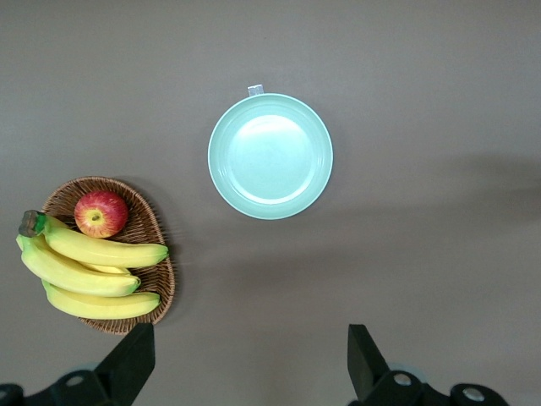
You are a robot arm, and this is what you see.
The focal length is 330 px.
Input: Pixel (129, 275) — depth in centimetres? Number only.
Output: 53.6
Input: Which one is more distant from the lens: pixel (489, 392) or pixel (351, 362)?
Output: pixel (351, 362)
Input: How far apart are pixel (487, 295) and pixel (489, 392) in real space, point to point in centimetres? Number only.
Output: 57.7
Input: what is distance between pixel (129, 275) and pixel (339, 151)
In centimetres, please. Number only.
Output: 39.9
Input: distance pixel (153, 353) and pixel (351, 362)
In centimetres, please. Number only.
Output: 9.0
